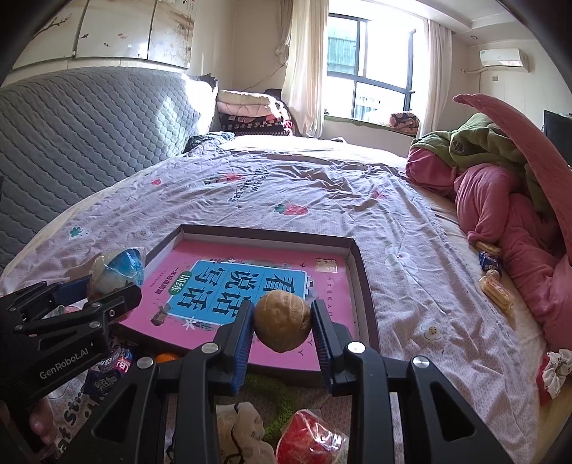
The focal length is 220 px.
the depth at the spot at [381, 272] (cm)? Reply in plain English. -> The range from the camera to the spot at [381, 272] is 30.9 cm.
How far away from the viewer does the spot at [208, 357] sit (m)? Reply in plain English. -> In this image, the depth of the spot at [208, 357] is roughly 0.068 m.
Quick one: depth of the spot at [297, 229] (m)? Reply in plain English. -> The camera sees the spot at [297, 229] at a depth of 0.412 m.
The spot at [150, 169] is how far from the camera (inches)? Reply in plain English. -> Measured from the camera, the spot at [150, 169] is 29.6 in away.
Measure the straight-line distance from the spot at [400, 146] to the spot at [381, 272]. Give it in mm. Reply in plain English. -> The vector from the spot at [400, 146] to the spot at [381, 272] has a length of 2824 mm.
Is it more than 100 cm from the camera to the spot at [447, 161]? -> no
